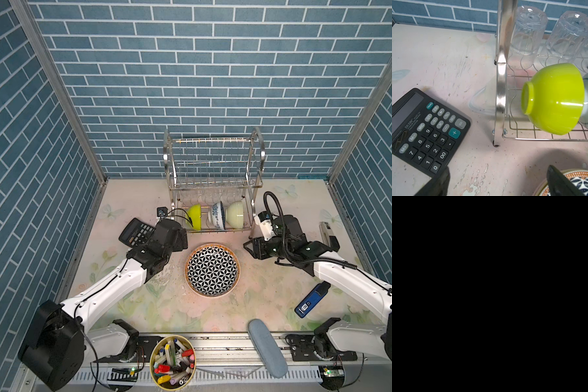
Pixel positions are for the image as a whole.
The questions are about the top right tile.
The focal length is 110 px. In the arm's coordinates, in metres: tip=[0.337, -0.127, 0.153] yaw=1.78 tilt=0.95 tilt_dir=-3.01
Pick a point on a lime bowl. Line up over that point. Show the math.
Lime bowl: at (555, 98)
Going straight down, the gripper lands at: (488, 169)
Gap right in the picture ≈ 0.075 m
Gap up in the picture ≈ 0.072 m
Picture right, in the arm's axes = (cos(yaw), sin(yaw)) = (cos(1.78), sin(1.78)) = (-0.208, 0.978)
Picture up, in the arm's axes = (-sin(yaw), cos(yaw)) = (-0.978, -0.208)
Move = gap right × picture right + gap up × picture up = 0.075 × (-0.208, 0.978) + 0.072 × (-0.978, -0.208) = (-0.086, 0.058) m
Target = tip + move = (0.337, -0.127) + (-0.086, 0.058) = (0.251, -0.069) m
Distance to move = √((-0.086)² + 0.058²) = 0.104 m
Lined up already (within 0.02 m)? 0.104 ≥ 0.02, so no
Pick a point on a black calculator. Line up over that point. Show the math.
Black calculator: at (419, 129)
Going straight down, the gripper lands at: (488, 169)
Gap right in the picture ≈ -0.142 m
Gap up in the picture ≈ 0.069 m
Picture right, in the arm's axes = (cos(yaw), sin(yaw)) = (cos(1.78), sin(1.78)) = (-0.208, 0.978)
Picture up, in the arm's axes = (-sin(yaw), cos(yaw)) = (-0.978, -0.208)
Move = gap right × picture right + gap up × picture up = -0.142 × (-0.208, 0.978) + 0.069 × (-0.978, -0.208) = (-0.038, -0.153) m
Target = tip + move = (0.337, -0.127) + (-0.038, -0.153) = (0.299, -0.280) m
Distance to move = √((-0.038)² + (-0.153)²) = 0.158 m
Lined up already (within 0.02 m)? 0.158 ≥ 0.02, so no
